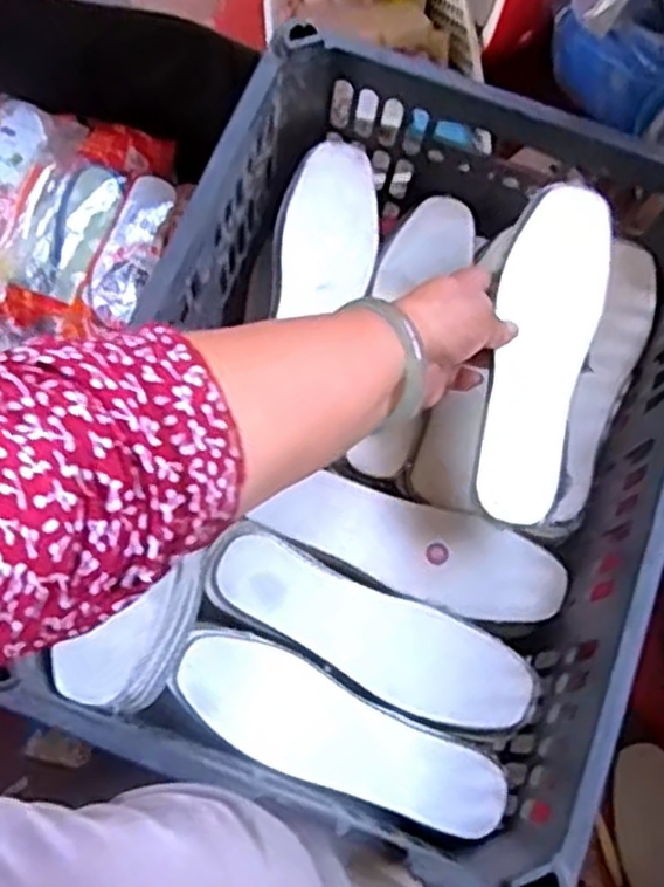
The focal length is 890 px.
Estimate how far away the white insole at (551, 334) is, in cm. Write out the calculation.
Edges: (551, 185), (540, 524)
Real size: about 21.9 cm
Size in the image = sqrt((551 - 540)^2 + (524 - 185)^2) = 339 px
Depth = focal length * real size / size in the image = 890 * 21.9 / 339 = 57.5 cm
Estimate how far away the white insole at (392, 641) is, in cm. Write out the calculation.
Edges: (211, 566), (531, 712)
Real size: about 23.5 cm
Size in the image = sqrt((531 - 211)^2 + (712 - 566)^2) = 352 px
Depth = focal length * real size / size in the image = 890 * 23.5 / 352 = 59.4 cm
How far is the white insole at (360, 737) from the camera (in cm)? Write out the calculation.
Edges: (178, 659), (502, 820)
Real size: about 23.3 cm
Size in the image = sqrt((502 - 178)^2 + (820 - 659)^2) = 362 px
Depth = focal length * real size / size in the image = 890 * 23.3 / 362 = 57.3 cm
